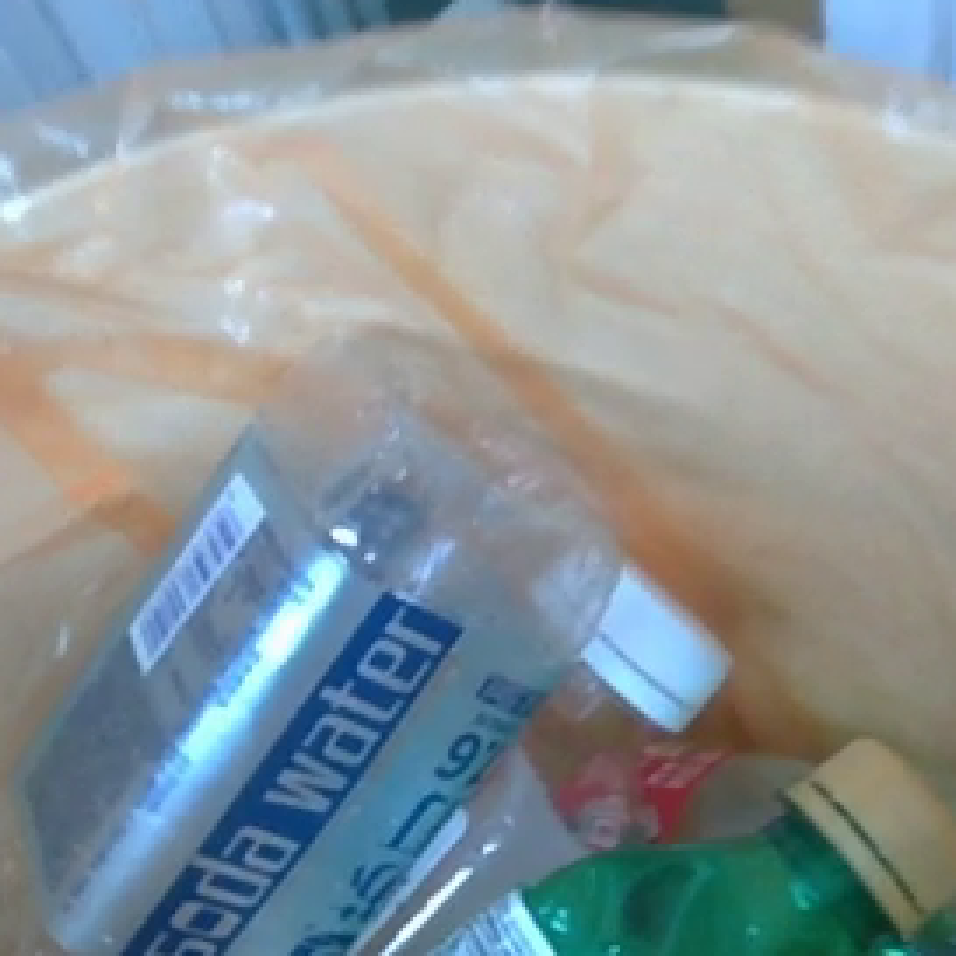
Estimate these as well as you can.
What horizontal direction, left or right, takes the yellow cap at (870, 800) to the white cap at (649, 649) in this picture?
left
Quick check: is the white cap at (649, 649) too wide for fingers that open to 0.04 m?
no
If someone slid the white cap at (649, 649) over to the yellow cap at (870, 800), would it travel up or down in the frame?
down
